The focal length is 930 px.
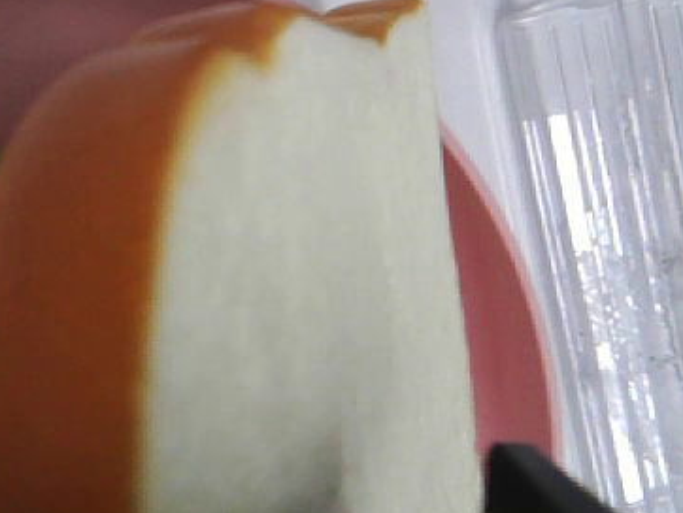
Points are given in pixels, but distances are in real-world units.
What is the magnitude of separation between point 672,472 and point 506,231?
0.125 metres

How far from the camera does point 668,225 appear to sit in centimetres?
30.3

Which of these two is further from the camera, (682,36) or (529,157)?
(682,36)

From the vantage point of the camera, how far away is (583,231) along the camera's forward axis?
0.283 metres

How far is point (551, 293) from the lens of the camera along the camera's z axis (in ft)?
0.901

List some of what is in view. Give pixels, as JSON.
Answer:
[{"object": "slice", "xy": [242, 406]}]

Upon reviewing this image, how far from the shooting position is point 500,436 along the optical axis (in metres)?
0.234

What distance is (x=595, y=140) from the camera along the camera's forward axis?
0.287m

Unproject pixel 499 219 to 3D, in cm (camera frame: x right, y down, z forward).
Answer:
(3.6, -0.9, 22.0)

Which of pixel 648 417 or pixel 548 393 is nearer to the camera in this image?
pixel 548 393

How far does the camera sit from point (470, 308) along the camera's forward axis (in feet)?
0.754

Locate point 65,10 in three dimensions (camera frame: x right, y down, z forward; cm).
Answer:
(-5.2, -4.7, 17.5)

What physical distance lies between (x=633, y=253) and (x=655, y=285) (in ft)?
0.046

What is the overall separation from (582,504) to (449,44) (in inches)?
6.93

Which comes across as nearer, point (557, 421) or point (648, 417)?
point (557, 421)

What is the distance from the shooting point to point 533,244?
271 millimetres

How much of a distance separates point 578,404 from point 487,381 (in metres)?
0.058

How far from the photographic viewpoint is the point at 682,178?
0.309 meters
